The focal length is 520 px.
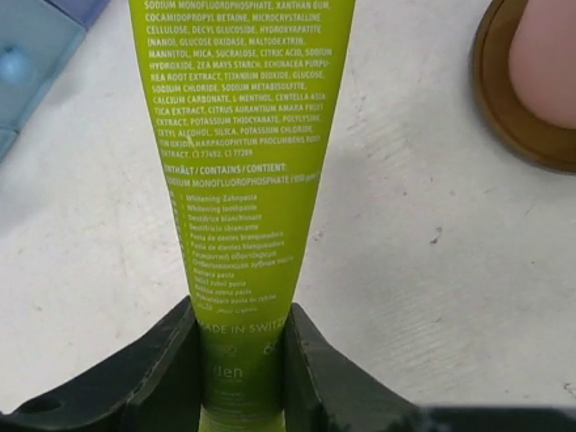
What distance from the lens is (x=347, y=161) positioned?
27.4 cm

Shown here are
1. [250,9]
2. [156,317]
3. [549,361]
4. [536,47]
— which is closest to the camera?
[250,9]

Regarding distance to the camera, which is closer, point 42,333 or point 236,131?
point 236,131

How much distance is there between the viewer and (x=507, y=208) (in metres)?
0.26

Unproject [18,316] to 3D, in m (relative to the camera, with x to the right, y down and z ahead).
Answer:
(-0.165, 0.061, 0.303)

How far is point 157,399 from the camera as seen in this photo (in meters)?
0.08

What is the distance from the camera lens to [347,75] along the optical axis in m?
0.27

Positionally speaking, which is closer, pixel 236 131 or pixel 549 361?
pixel 236 131

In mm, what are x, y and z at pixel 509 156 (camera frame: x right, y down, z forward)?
(109, -29, 261)

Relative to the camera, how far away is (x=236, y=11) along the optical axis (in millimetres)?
95

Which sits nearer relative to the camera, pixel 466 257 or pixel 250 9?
pixel 250 9

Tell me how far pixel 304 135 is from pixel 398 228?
174mm

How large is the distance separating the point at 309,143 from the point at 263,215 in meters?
0.02

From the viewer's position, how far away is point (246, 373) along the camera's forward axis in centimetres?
12.1

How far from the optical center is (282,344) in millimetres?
123

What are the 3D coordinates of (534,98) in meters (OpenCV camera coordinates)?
(0.101, -0.048, 0.218)

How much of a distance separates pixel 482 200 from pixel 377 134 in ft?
0.20

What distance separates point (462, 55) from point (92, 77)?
0.20 meters

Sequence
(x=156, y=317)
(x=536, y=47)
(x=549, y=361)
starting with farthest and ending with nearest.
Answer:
1. (x=156, y=317)
2. (x=549, y=361)
3. (x=536, y=47)

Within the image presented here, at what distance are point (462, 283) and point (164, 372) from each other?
0.21 meters

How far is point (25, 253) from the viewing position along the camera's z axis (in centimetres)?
30.2

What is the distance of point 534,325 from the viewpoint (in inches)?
10.16

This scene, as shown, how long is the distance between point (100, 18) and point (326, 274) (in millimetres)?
194
